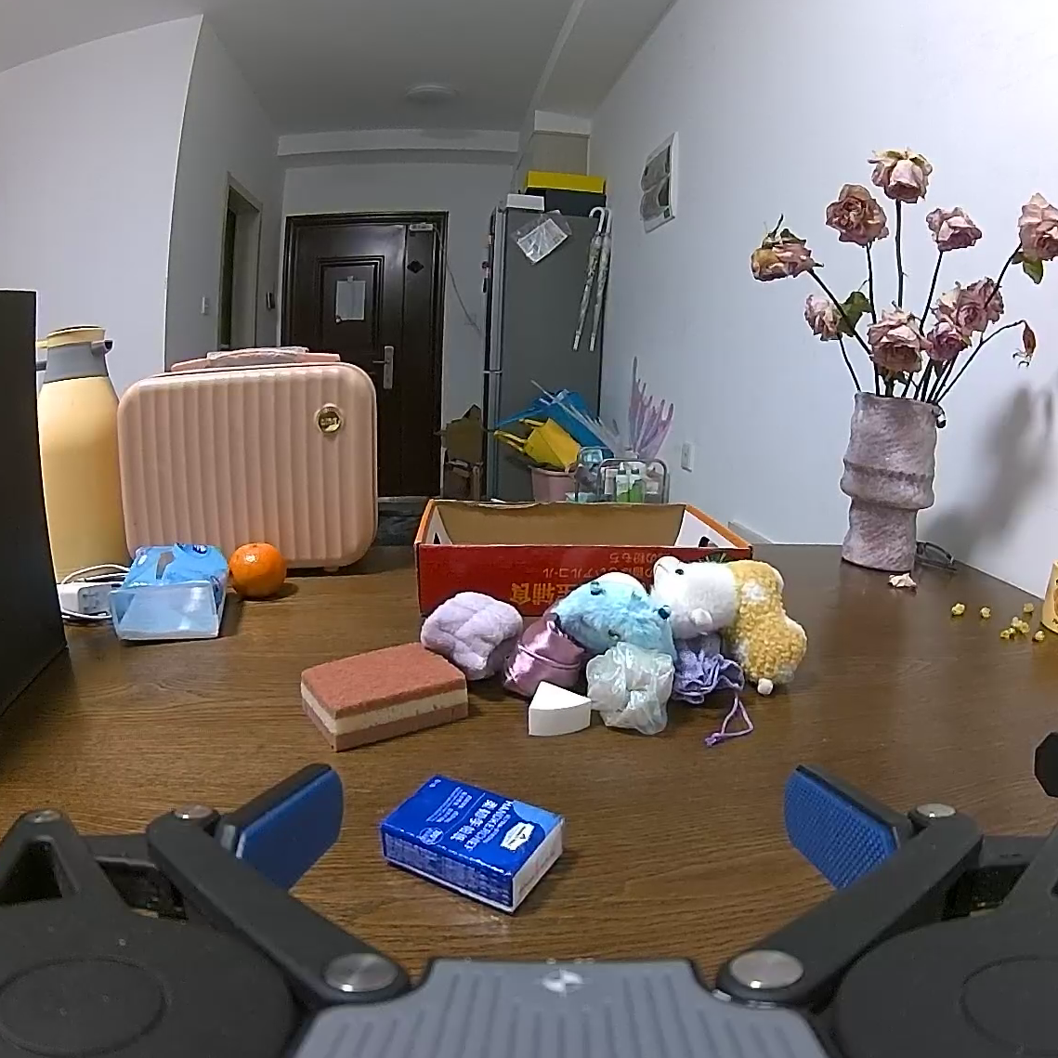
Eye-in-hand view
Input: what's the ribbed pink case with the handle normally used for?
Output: carrying belongings when travelling
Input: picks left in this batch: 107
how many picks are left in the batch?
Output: There are 107 picks left in the batch.
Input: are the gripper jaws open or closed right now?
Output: The gripper is open.
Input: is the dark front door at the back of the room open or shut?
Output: shut
